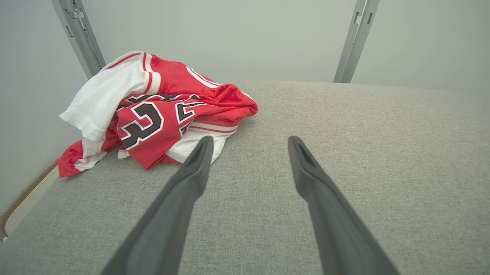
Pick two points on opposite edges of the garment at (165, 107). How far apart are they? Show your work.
Real size ≈ 24.6 cm
Endpoints: (61, 117), (253, 100)
Apparent size = √((253 - 61)² + (117 - 100)²) = 193 px
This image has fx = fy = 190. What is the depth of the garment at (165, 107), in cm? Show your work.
Distance from the camera = focal length · real size / apparent size = 190 · 24.6 / 193 = 24.2 cm
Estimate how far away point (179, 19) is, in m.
0.654
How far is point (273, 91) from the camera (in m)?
0.414
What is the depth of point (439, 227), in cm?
19.0
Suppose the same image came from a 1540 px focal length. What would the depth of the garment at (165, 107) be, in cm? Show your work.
Distance from the camera = focal length · real size / apparent size = 1540 · 24.6 / 193 = 196.3 cm
